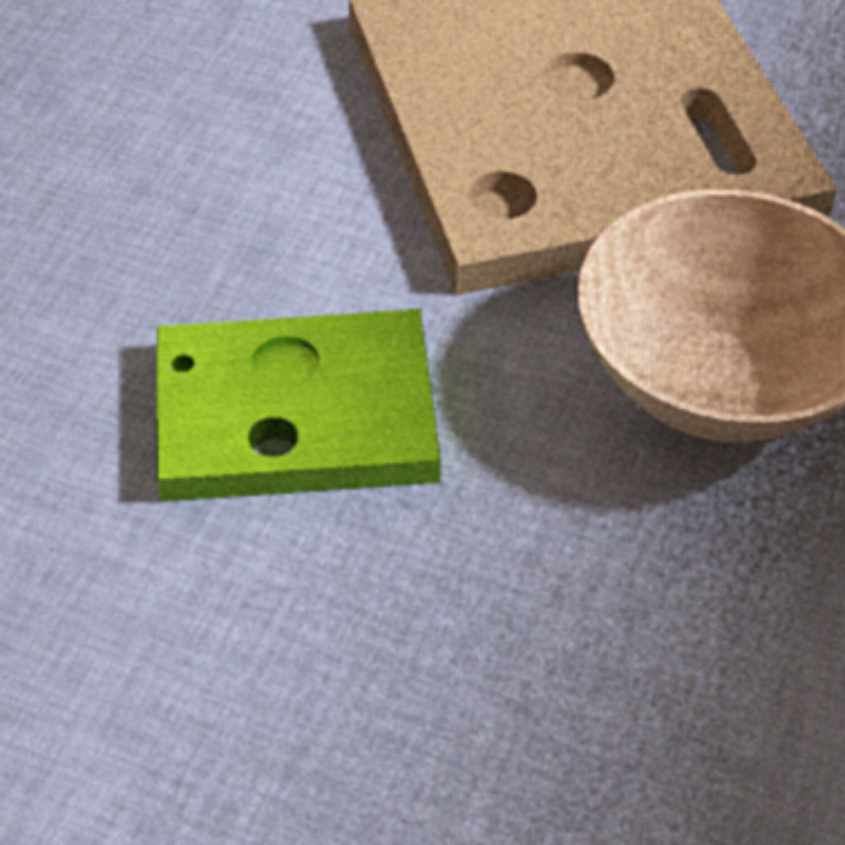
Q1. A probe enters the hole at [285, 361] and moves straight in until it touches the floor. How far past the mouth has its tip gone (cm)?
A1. 0.3

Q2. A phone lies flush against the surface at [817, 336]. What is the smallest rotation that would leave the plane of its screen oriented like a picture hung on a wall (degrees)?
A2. 38

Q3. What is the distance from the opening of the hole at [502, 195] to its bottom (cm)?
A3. 1.0

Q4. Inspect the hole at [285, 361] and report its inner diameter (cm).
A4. 2.4

